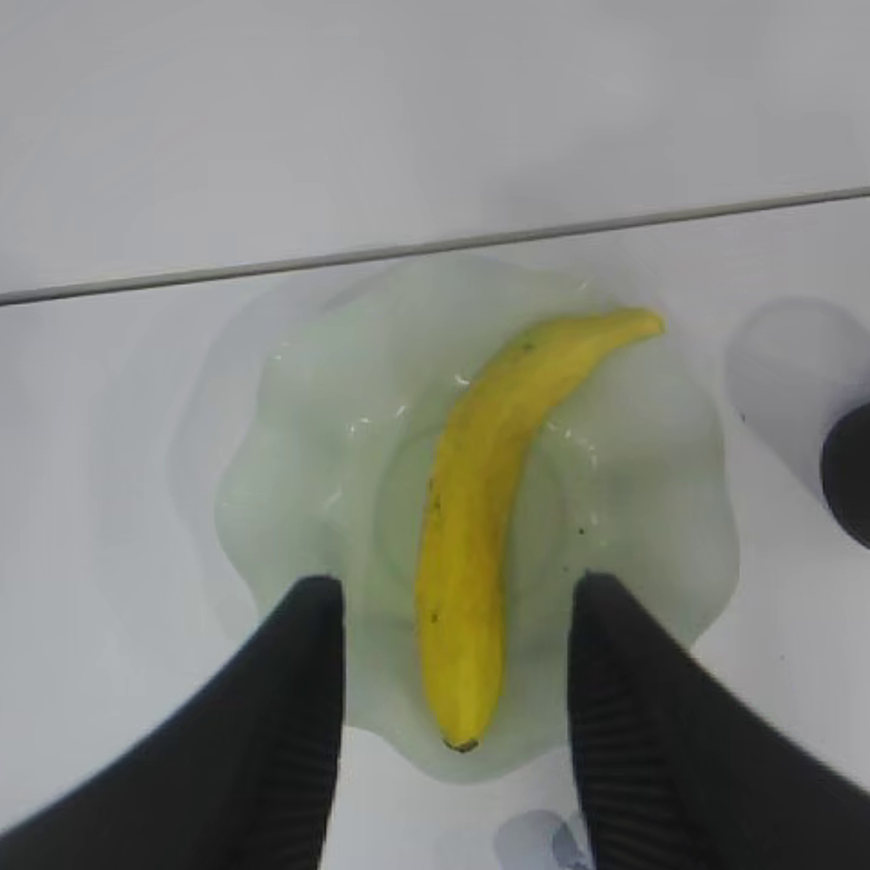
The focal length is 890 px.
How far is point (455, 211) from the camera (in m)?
0.465
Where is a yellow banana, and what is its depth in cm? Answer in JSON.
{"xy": [488, 519], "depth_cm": 38.5}
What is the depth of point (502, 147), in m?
0.477
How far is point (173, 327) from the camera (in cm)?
43.6
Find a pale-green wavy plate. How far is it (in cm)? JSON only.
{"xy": [294, 390], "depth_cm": 38.9}
